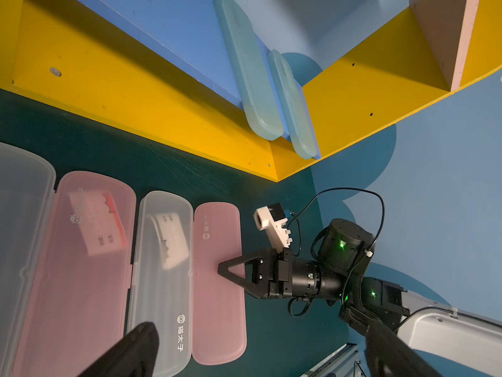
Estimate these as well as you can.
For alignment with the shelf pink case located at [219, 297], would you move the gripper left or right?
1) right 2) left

2) left

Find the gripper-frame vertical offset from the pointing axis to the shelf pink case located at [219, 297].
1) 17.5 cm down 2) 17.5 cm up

1) 17.5 cm down

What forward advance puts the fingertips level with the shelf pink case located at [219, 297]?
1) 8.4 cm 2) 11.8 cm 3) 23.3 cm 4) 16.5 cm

4) 16.5 cm

